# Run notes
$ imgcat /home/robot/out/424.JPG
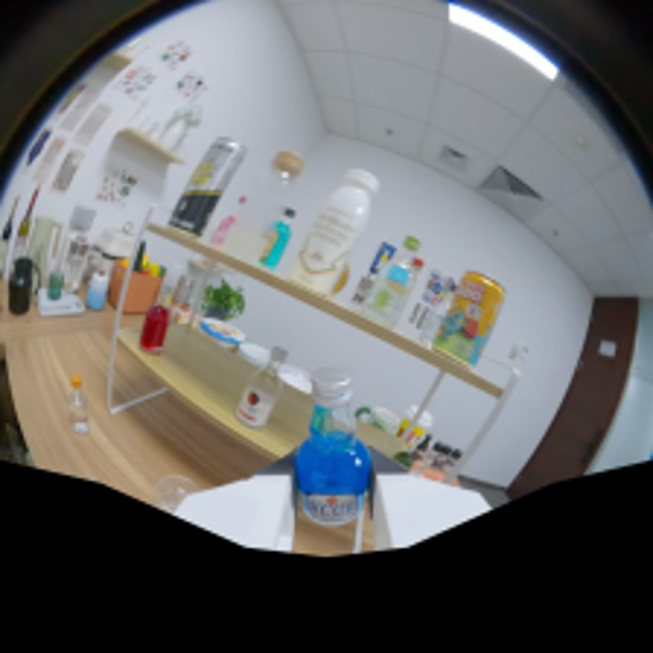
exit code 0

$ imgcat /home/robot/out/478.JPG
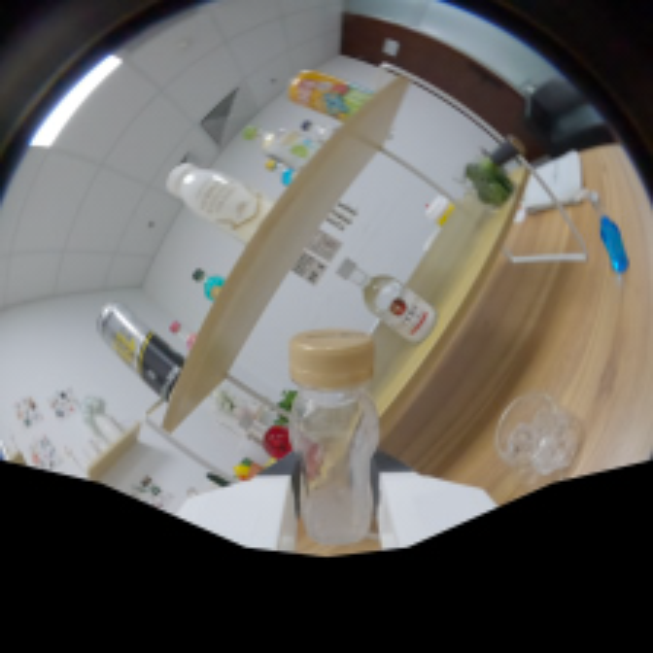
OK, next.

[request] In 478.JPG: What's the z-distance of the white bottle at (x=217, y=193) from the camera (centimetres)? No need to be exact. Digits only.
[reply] 20
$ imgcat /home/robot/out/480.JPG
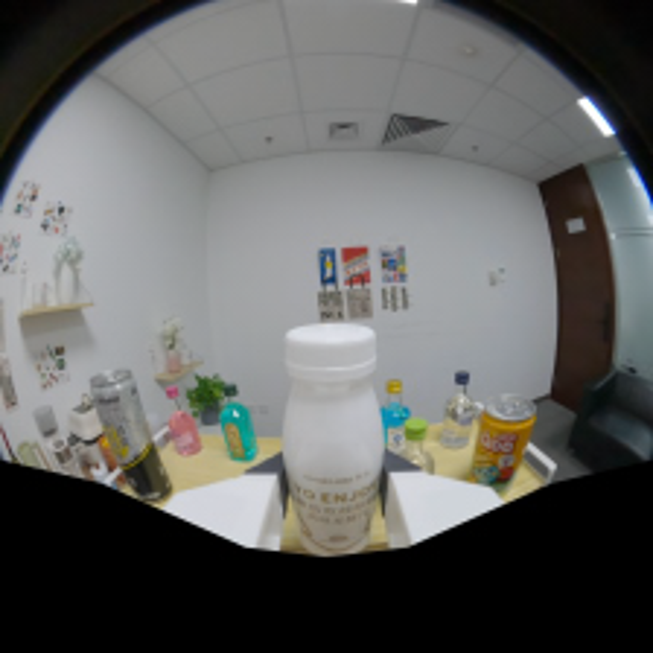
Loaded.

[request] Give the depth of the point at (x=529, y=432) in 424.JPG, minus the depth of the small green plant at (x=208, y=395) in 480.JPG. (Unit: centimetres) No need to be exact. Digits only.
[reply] 54
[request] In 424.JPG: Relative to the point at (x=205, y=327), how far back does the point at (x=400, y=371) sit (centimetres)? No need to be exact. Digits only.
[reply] 136
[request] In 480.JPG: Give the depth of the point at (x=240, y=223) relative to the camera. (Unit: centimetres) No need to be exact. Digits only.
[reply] 193
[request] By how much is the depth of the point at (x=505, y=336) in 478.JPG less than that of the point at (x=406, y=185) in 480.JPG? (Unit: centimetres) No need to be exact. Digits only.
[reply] 154
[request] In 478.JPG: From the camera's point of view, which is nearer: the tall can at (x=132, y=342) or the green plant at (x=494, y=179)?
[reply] green plant
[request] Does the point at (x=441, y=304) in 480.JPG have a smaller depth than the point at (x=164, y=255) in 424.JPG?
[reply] no
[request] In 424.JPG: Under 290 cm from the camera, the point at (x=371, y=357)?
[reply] yes
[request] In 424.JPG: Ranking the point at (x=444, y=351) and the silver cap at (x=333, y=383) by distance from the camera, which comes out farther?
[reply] point at (x=444, y=351)
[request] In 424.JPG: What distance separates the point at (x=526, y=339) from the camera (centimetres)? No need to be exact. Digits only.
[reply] 184
